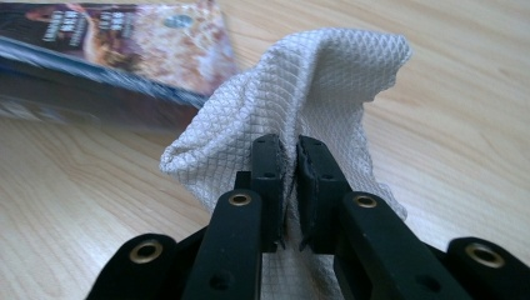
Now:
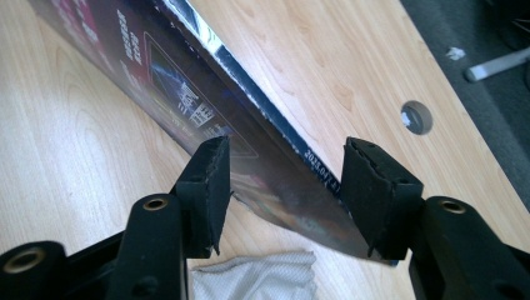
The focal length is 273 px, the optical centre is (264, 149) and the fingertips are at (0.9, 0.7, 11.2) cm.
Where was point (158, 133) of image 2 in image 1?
[70, 143]
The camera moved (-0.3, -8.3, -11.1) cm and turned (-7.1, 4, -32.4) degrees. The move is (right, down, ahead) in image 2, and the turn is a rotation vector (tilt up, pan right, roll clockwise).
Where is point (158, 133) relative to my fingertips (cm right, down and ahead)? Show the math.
In image 1: (70, 143)
Lens distortion: small
Corrected for the turn = (70, 143) rotated by (7.1, -4, 32.4) degrees = (80, -9)
Disparity in y = -9 - 133 = -142 px
Pixels from centre = -9 - 149 = -158 px
Depth = (focal length * move down - pixels from centre * move ahead) / disparity = (273 * (-8.3) - (-158) * (-11.1)) / (-142) = (-2265.9 - 1753.8) / (-142) = -4019.7 / (-142) = 28.3 cm
Right of the camera = (x - centre x) * depth / focal length = (158 - 264) * 28.3 / 273 = -11.0 cm
Down from the camera = (y - centre y) * depth / focal length = (133 - 149) * 28.3 / 273 = -1.7 cm
Offset = (right, down, depth) - fingertips = (-11.0, -1.7, 28.3) - (0.9, 0.7, 11.2) = (-11.9, -2.4, 17.1) cm
Would the fingertips close on that exact spot? no
